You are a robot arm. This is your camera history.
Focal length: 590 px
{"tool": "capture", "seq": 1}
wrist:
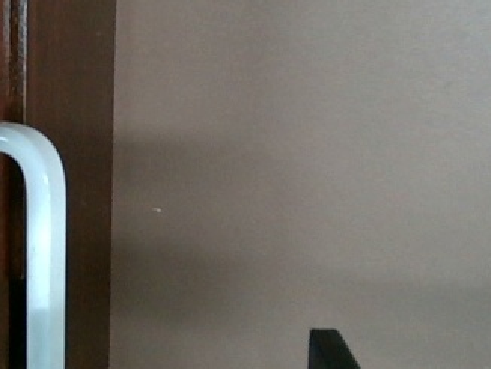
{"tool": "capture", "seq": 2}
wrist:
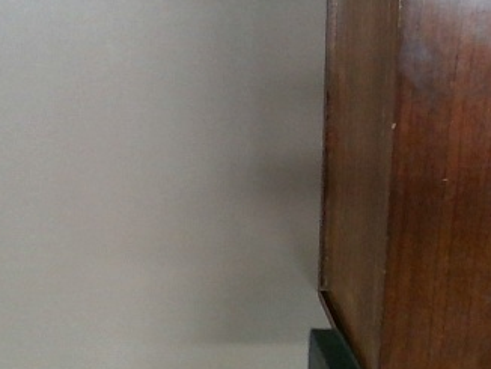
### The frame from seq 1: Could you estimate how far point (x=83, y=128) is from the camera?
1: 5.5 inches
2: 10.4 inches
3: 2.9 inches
2

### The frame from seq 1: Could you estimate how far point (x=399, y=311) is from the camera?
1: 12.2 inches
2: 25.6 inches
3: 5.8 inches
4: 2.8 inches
1

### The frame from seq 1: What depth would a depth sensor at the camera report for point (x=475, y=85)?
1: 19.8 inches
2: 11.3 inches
2

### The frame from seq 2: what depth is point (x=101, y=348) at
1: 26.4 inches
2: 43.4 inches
1

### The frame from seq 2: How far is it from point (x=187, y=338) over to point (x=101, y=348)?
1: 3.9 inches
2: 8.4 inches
1

